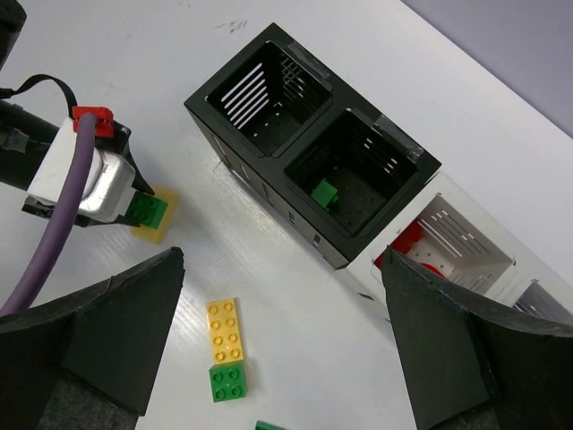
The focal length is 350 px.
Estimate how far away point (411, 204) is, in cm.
26.8
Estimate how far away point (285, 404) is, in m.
0.364
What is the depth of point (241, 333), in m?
0.379
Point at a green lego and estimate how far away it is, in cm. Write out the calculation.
Pixel: (227, 376)
Endpoints: (225, 364), (230, 398)
Size in pixels = √((230 − 225)² + (398 − 364)²) = 34 px
True size ≈ 3.3 cm
Depth = focal length × true size / size in pixels = 350 × 3.3 / 34 = 34.0 cm
